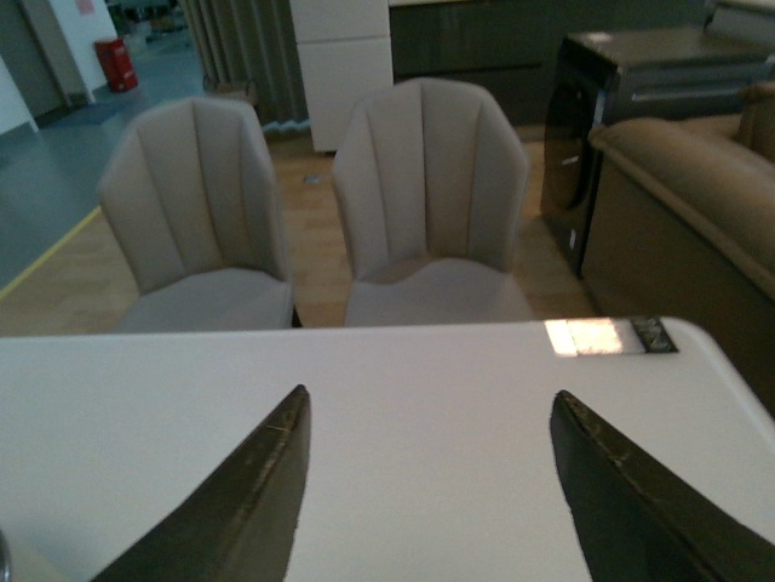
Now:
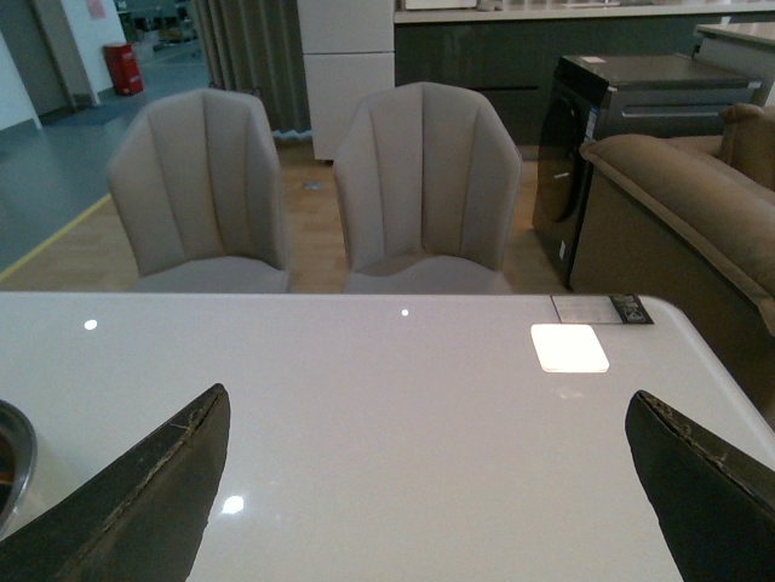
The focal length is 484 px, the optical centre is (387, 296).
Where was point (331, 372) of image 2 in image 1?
[335, 419]
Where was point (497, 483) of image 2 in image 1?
[516, 550]
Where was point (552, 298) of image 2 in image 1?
[569, 325]
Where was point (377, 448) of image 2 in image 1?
[386, 510]
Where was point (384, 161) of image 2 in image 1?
[384, 166]
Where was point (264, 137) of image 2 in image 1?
[257, 146]
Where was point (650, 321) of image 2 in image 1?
[675, 349]
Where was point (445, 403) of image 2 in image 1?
[457, 452]
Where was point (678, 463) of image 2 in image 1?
on the gripper
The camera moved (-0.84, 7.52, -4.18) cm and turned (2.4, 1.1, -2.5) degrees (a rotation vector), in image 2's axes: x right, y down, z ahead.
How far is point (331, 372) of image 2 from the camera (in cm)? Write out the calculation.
Same point in image 1: (335, 419)
Lens distortion: small
With the camera's turn undone = (335, 419) rotated by (-2.4, -1.1, 2.5) degrees = (319, 439)
Shift in y = 439 − 372 = 67 px
Pixels from centre = 439 − 296 = 143 px
Depth = (focal length × move down − pixels from centre × move ahead) ÷ shift = (484 × 7.52 − 143 × (-4.18)) ÷ 67 = (3639.68 − (-597.74)) ÷ 67 = 4237.42 ÷ 67 = 63.2 cm
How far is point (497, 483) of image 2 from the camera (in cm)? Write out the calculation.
Same point in image 1: (516, 550)
Lens distortion: small
With the camera's turn undone = (516, 550) rotated by (-2.4, -1.1, 2.5) degrees = (497, 580)
Shift in y = 580 − 483 = 97 px
Pixels from centre = 580 − 296 = 284 px
Depth = (focal length × move down − pixels from centre × move ahead) ÷ shift = (484 × 7.52 − 284 × (-4.18)) ÷ 97 = (3639.68 − (-1187.12)) ÷ 97 = 4826.8 ÷ 97 = 49.8 cm
